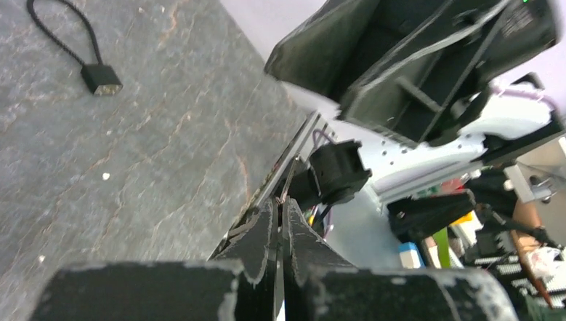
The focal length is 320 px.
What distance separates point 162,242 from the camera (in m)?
0.35

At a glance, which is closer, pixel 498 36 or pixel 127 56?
pixel 498 36

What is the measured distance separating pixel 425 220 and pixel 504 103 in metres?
0.48

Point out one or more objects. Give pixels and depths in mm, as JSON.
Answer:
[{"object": "thin key", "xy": [286, 184], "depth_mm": 522}]

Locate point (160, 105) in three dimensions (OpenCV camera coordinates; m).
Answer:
(-0.168, -0.074, 0.432)

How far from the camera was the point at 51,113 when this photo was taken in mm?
322

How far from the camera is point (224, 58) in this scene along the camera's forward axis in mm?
592

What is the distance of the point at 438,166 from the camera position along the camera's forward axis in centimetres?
79.8

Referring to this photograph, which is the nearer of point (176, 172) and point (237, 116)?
point (176, 172)

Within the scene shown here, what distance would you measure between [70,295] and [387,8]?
0.19 meters

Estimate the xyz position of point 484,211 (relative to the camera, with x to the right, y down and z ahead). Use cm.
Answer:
(76.3, 19.3, 117.4)

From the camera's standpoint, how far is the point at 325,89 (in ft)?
0.58

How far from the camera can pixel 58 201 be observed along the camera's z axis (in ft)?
0.96

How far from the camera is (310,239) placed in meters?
0.09

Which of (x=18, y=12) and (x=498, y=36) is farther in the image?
(x=18, y=12)

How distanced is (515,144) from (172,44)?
53.7 cm

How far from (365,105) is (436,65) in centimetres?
7.2

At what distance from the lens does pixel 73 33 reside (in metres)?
0.38
